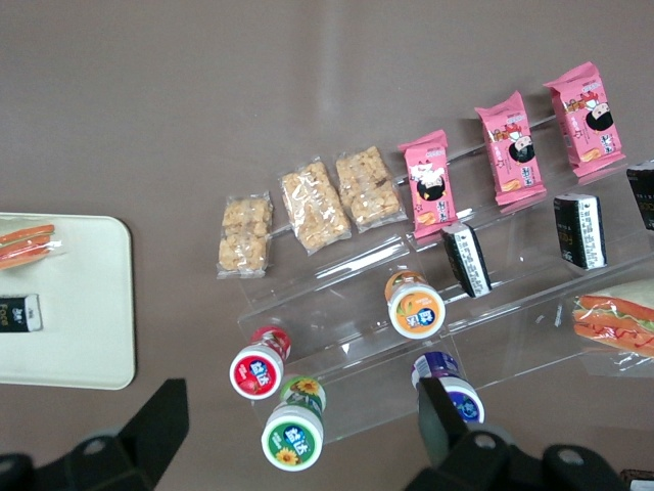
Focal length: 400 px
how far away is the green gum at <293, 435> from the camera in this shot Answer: 35.1 centimetres
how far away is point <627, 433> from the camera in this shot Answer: 57.3 centimetres
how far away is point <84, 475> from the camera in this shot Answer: 8.6 centimetres
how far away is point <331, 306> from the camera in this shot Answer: 57.1 centimetres
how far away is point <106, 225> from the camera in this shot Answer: 57.8 centimetres
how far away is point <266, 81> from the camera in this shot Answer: 53.8 centimetres
